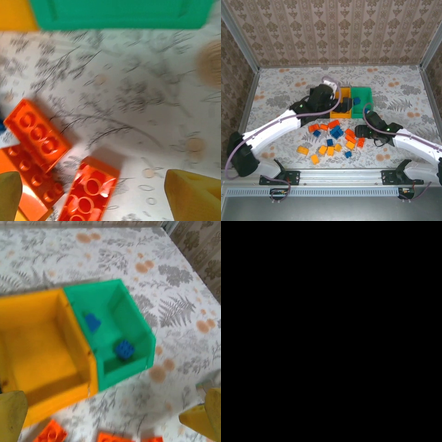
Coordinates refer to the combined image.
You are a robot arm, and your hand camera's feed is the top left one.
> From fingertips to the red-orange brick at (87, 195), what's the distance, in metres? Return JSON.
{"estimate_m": 0.055}
